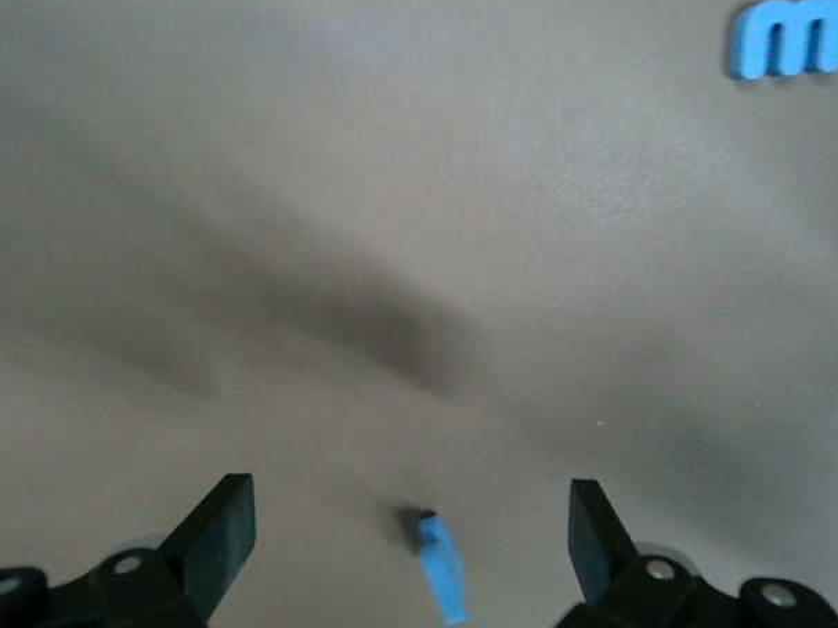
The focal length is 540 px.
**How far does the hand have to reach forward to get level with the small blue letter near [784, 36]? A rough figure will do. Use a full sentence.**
To be level with the small blue letter near [784, 36], the gripper must still advance 3 centimetres.

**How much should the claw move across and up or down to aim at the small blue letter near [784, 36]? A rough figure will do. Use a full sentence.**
Lining the jaws up with the small blue letter near [784, 36] requires a translation of 12 centimetres to the right and 15 centimetres up.

